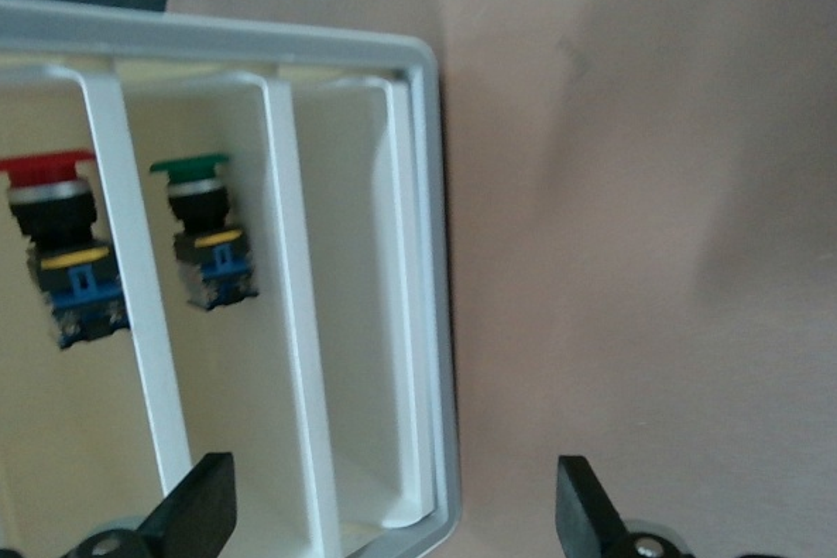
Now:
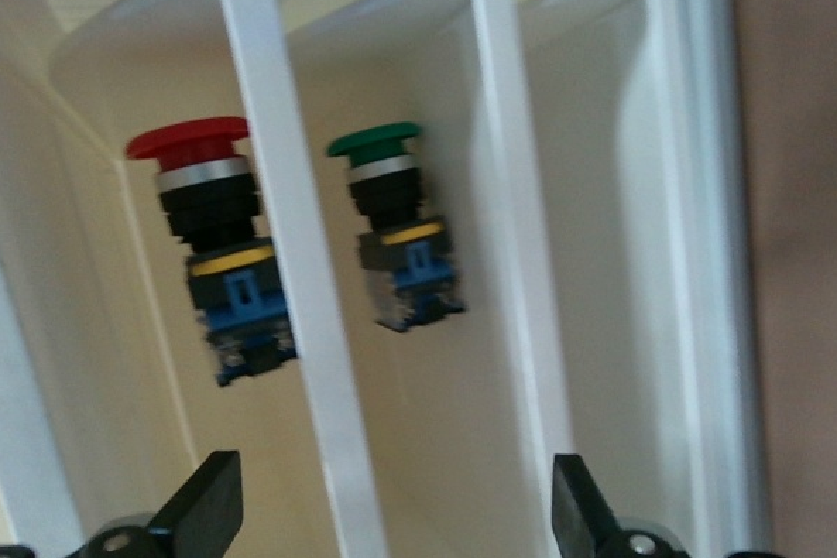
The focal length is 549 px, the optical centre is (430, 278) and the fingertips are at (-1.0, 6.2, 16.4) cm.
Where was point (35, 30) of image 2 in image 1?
out of view
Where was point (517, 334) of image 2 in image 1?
[288, 315]
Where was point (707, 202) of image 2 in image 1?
[422, 233]
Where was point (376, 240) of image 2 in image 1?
[189, 242]
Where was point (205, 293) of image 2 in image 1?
[50, 280]
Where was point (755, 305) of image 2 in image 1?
[451, 298]
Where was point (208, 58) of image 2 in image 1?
[54, 100]
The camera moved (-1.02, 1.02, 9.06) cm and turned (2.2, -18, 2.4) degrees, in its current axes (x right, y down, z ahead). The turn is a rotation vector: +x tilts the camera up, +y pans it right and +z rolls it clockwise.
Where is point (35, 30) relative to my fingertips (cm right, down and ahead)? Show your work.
Match in image 1: out of view, so can't triangulate
Estimated depth ~ 14.5 cm
Right of the camera = (x - centre x) * depth / focal length = (35 - 430) * 14.5 / 549 = -10.4 cm
Down from the camera = (y - centre y) * depth / focal length = (30 - 278) * 14.5 / 549 = -6.6 cm
From the fingertips = (right, down, depth) - fingertips = (-10.4, -6.6, 14.5) - (-1.0, 6.2, 16.4) = (-9.4, -12.8, -1.9) cm
Between the fingers? no
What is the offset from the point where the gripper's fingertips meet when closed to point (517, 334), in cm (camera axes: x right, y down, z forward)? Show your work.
Match in image 1: (288, 315)
Lens distortion: small
Corrected for the turn = (288, 315) rotated by (-2.2, 18, -2.4) degrees = (465, 337)
Parallax in x = 465 - 517 = -52 px
Pixels from centre = 465 - 430 = 35 px
Depth = (focal length * move right - pixels from centre * move ahead) / parallax = (549 * (-1.02) - 35 * 9.06) / (-52) = (-559.98 - 317.1) / (-52) = -877.08 / (-52) = 16.9 cm
Right of the camera = (x - centre x) * depth / focal length = (517 - 430) * 16.9 / 549 = 2.7 cm
Down from the camera = (y - centre y) * depth / focal length = (334 - 278) * 16.9 / 549 = 1.7 cm
From the fingertips = (right, down, depth) - fingertips = (2.7, 1.7, 16.9) - (-1.0, 6.2, 16.4) = (3.7, -4.5, 0.5) cm
Between the fingers? no
